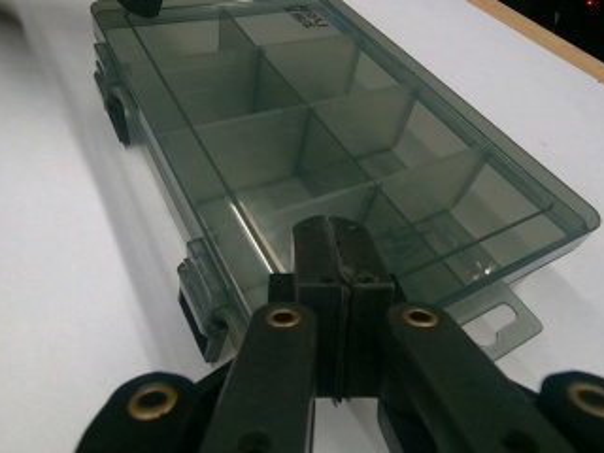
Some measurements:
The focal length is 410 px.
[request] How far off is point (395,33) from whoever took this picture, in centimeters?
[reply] 33 cm.
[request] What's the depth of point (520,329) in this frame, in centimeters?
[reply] 13 cm.
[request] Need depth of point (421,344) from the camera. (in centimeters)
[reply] 6 cm.
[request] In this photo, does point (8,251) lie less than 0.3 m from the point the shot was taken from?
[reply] Yes.
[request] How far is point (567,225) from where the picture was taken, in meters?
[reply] 0.15 m.
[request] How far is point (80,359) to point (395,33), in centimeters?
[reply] 32 cm.
